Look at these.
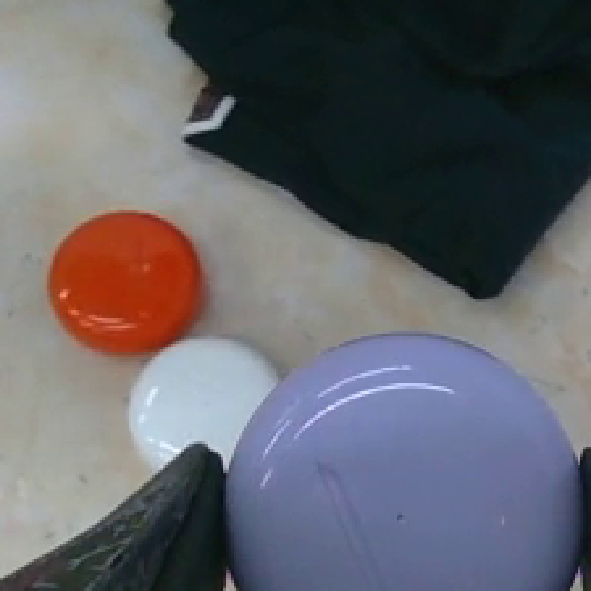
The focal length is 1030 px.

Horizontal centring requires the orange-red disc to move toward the right.
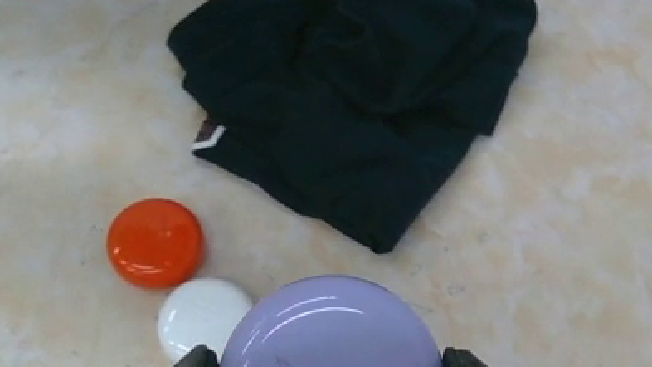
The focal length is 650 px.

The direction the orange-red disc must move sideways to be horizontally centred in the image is right.
